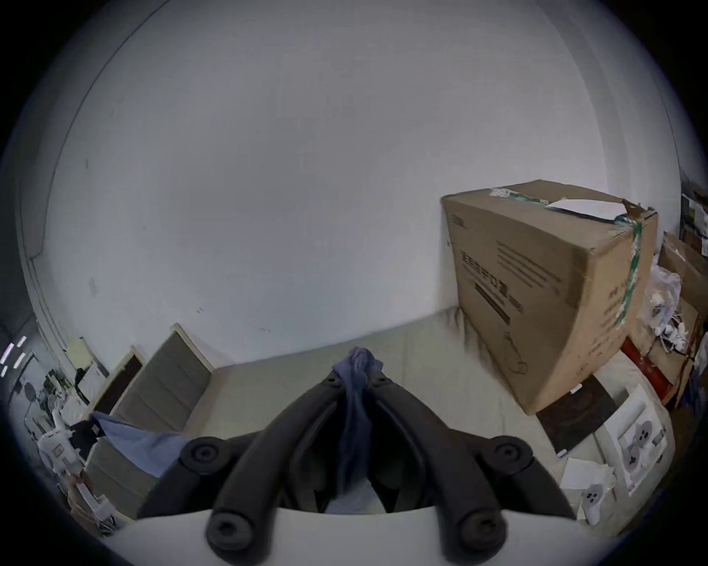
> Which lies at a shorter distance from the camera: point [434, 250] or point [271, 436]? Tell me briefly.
For point [434, 250] versus point [271, 436], closer to the camera is point [271, 436].
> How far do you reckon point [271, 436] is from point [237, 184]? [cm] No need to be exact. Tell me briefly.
The straight-line distance between point [271, 436] and point [237, 184] is 87 cm.
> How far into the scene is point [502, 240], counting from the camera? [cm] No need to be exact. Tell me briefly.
Along the camera's viewing axis, point [502, 240] is 42 cm out.
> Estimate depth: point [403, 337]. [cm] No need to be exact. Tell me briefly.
Point [403, 337] is at a depth of 87 cm.
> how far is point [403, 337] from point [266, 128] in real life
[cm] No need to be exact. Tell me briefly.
The direct distance between point [266, 128] and point [403, 337] works out to 100 cm.
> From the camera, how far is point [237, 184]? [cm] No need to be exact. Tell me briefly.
Point [237, 184] is at a depth of 67 cm.
